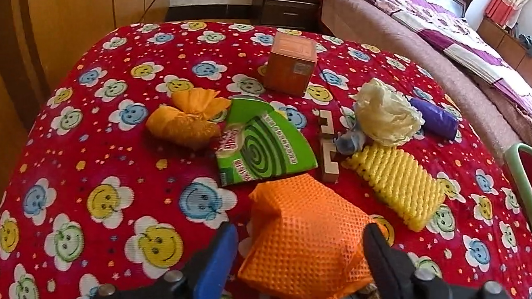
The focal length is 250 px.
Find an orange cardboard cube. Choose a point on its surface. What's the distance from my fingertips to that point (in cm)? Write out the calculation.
Where the fingertips would meet: at (302, 227), depth ≈ 13.1 cm
Orange cardboard cube: at (291, 65), depth ≈ 22.0 cm
Forward = object depth - fingertip depth = 22.0 - 13.1 = 8.9 cm
Right of the fingertips ≈ -1.1 cm
Down from the fingertips ≈ -12.5 cm
Straight-line distance = √(forward² + right² + down²) = √(8.9² + (-1.1)² + (-12.5)²) = 15.4 cm
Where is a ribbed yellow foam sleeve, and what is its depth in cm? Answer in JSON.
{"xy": [394, 178], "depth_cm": 18.4}
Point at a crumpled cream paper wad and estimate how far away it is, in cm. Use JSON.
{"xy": [386, 116], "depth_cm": 18.0}
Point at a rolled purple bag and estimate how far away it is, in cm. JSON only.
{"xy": [434, 118], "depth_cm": 25.9}
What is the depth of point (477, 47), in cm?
131.0
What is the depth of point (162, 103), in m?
0.196
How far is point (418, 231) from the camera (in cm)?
16.5
